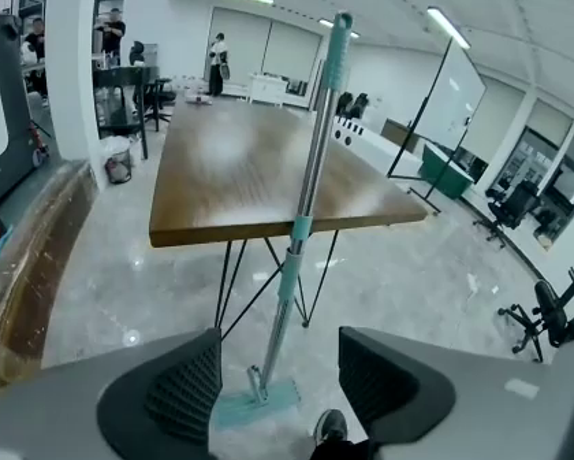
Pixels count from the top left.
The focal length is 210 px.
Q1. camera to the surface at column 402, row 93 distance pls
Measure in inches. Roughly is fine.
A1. 159 in

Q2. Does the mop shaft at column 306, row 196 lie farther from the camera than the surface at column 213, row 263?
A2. No

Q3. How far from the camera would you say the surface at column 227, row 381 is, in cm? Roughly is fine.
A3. 67 cm

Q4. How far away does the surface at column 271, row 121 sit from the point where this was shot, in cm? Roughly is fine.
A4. 76 cm

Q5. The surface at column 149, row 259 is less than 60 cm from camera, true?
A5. No

